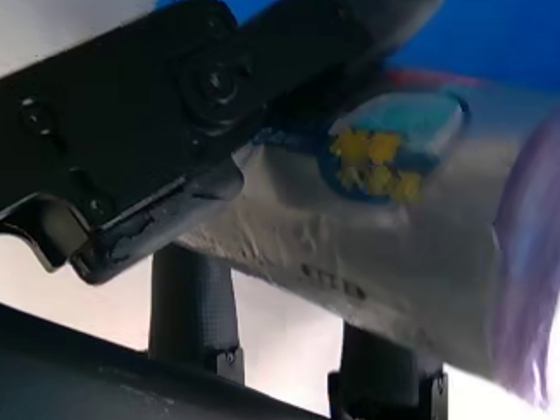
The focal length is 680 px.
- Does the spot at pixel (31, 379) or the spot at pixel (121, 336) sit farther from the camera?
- the spot at pixel (121, 336)
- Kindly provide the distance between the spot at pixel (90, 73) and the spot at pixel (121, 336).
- approx. 11.6 inches
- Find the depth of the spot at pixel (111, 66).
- approx. 3.3 inches
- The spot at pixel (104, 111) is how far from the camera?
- approx. 3.3 inches
